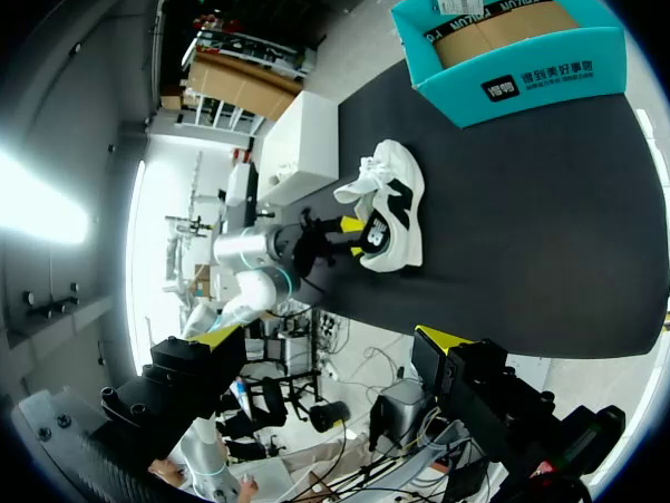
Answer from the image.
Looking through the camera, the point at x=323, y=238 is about 46.4 centimetres away.
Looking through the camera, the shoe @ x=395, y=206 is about 42.8 centimetres away.
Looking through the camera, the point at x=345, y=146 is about 68.0 centimetres away.
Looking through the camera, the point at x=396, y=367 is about 138.9 centimetres away.
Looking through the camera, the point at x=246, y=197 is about 175.2 centimetres away.
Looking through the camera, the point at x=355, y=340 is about 173.6 centimetres away.
